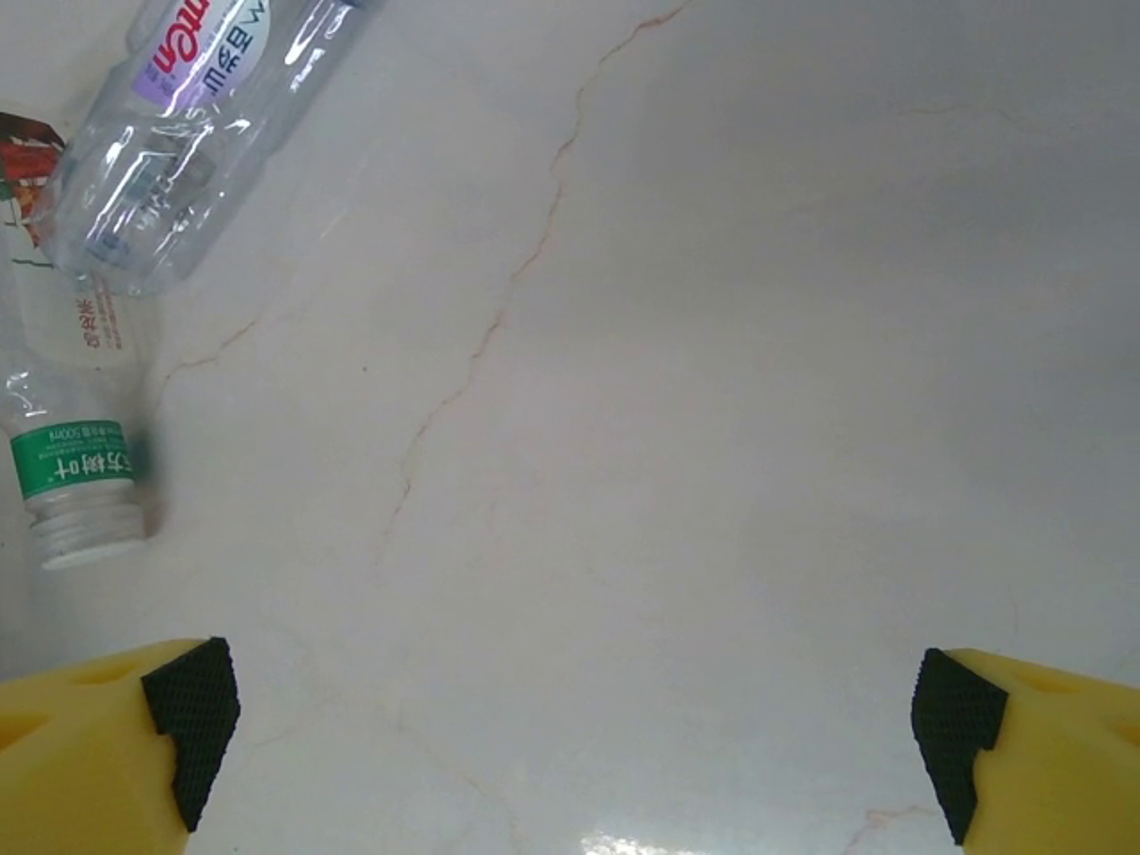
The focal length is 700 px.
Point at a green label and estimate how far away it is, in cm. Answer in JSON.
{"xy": [77, 453], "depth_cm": 29.2}
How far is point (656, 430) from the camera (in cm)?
19.0
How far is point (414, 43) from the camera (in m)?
0.241
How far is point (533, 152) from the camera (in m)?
0.214
